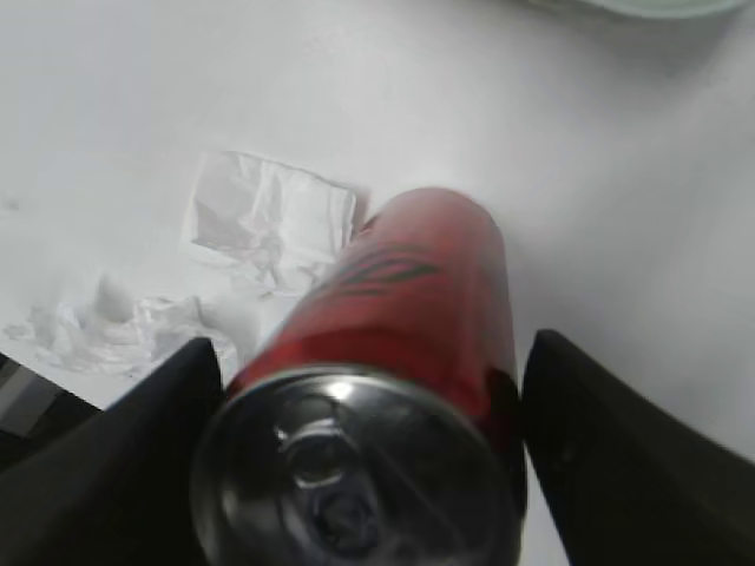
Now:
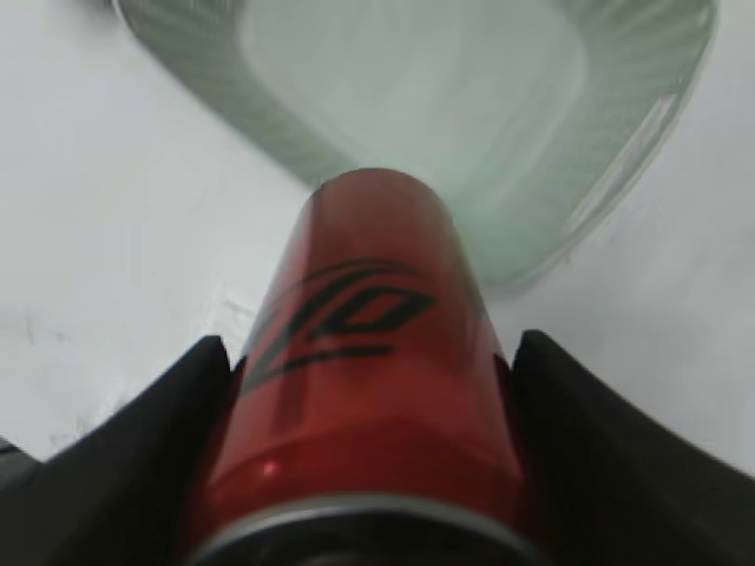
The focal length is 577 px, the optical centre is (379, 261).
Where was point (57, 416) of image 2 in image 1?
[23, 285]
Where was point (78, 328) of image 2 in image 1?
[24, 160]
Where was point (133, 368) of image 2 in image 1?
[106, 214]
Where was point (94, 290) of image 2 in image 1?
[33, 101]
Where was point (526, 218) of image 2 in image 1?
out of view
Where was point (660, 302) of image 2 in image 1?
out of view
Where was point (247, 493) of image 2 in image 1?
on the gripper
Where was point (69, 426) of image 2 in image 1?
[40, 297]
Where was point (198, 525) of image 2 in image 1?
on the gripper
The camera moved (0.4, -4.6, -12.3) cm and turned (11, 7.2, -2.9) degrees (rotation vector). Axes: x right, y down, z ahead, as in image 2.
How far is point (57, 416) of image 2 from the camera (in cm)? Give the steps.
Match in image 1: (23, 285)
Lens distortion: small
Corrected for the turn = (23, 285) rotated by (-11, -7.2, 2.9) degrees = (-101, 384)
Shift in x = -101 - 57 = -158 px
Pixels from centre = -101 - 379 = -480 px
Depth = (focal length * move right - pixels from centre * move ahead) / shift = (577 * 0.4 - (-480) * (-12.3)) / (-158) = (230.8 - 5904) / (-158) = -5673.2 / (-158) = 35.9 cm
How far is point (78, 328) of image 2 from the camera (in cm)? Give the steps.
Match in image 1: (24, 160)
Lens distortion: small
Corrected for the turn = (24, 160) rotated by (-11, -7.2, 2.9) degrees = (-73, 247)
Shift in x = -73 - 78 = -151 px
Pixels from centre = -73 - 379 = -452 px
Depth = (focal length * move right - pixels from centre * move ahead) / shift = (577 * 0.4 - (-452) * (-12.3)) / (-151) = (230.8 - 5559.6) / (-151) = -5328.8 / (-151) = 35.3 cm
